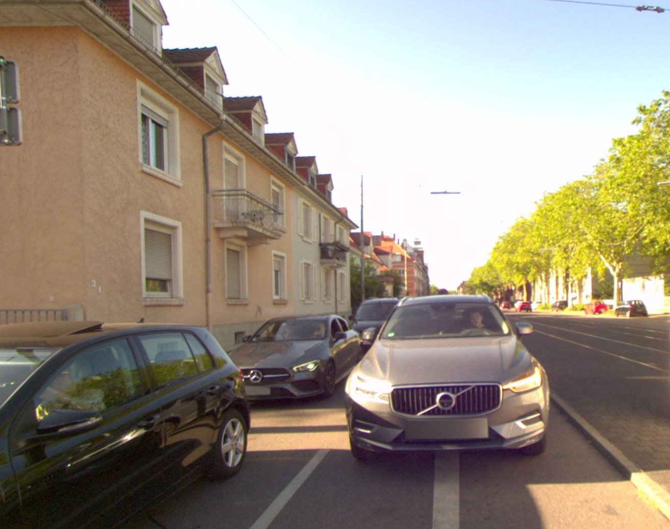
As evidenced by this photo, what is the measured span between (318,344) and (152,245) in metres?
6.26

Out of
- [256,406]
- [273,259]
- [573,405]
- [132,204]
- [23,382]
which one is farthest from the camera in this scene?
[273,259]

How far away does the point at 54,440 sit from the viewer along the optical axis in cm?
307

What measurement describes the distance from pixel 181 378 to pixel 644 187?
1100 inches

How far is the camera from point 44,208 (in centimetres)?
1097

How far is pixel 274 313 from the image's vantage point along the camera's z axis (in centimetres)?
2048

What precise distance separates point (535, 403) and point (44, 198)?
10.5 m

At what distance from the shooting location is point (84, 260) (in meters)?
10.8

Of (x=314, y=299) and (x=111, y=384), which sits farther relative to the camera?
(x=314, y=299)

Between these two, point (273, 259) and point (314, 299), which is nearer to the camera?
point (273, 259)

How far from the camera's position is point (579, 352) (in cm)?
1179

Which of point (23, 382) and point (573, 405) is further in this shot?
point (573, 405)

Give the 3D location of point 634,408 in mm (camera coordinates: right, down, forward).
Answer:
(4115, 1963, 5474)

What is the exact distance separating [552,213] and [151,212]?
43.2 m

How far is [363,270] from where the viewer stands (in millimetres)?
39296

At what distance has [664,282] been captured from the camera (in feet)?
121

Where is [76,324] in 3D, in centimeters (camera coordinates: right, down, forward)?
(-485, 124, 1049)

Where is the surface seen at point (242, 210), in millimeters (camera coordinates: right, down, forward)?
(-3010, -1892, 18172)

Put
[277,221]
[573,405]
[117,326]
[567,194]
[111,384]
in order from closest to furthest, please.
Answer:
[111,384]
[573,405]
[117,326]
[277,221]
[567,194]

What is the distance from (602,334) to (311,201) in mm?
16435

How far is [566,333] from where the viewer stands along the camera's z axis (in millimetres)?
18455

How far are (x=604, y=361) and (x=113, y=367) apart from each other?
10267 millimetres

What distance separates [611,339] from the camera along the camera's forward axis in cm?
1472
